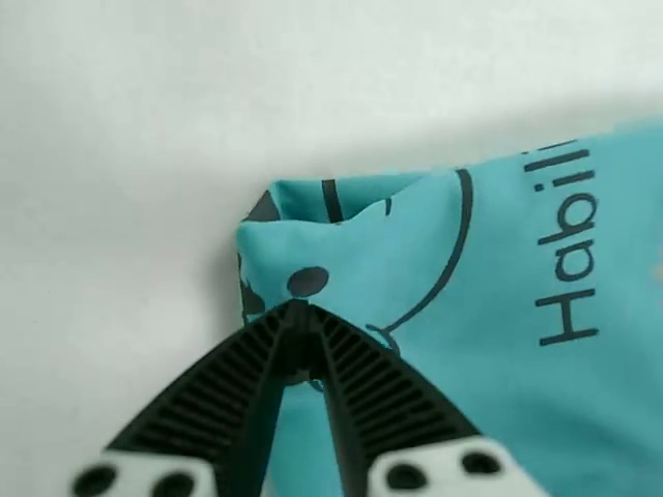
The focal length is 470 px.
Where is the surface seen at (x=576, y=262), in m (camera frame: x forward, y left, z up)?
(0.155, -0.081, -0.005)

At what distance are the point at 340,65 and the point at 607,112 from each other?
90mm

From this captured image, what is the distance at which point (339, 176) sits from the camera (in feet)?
0.524

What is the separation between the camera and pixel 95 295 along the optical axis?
0.168m

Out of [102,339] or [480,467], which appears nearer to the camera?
[480,467]

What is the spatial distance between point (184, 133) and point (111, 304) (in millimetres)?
67

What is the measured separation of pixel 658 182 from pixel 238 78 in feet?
0.461

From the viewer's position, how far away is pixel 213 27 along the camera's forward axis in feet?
0.489

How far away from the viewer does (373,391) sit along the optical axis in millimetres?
94

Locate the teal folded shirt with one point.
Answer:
[497, 312]

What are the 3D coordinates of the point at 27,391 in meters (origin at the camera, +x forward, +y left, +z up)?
(0.176, 0.114, -0.054)

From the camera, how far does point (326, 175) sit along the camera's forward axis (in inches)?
6.29

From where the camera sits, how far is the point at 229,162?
0.520ft

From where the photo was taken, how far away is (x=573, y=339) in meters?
0.158

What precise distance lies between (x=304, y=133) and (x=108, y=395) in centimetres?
12.2

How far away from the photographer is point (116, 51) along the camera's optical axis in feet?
0.493

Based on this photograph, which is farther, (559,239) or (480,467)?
(559,239)
